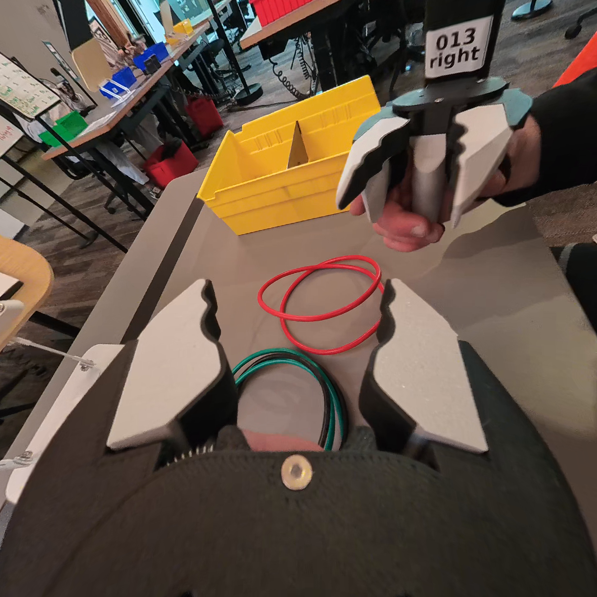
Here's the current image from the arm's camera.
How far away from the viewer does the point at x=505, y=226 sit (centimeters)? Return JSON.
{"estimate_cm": 30.2}
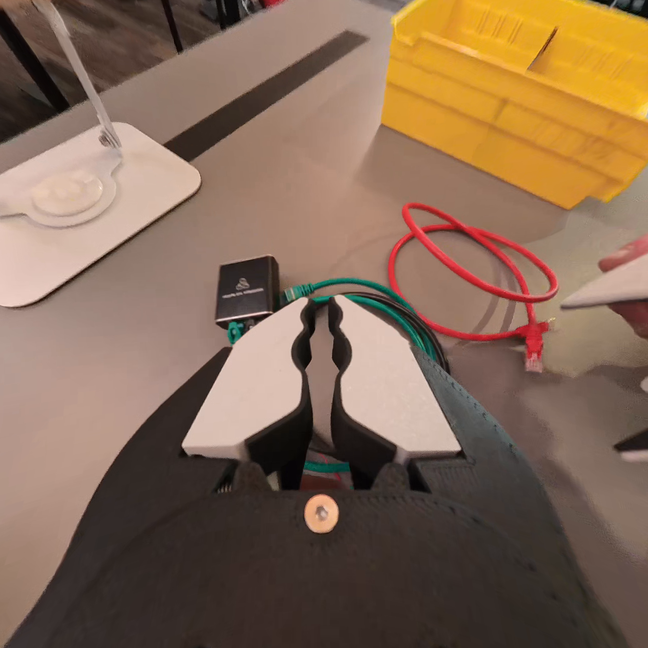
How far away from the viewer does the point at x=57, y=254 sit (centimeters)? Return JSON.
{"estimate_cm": 26.1}
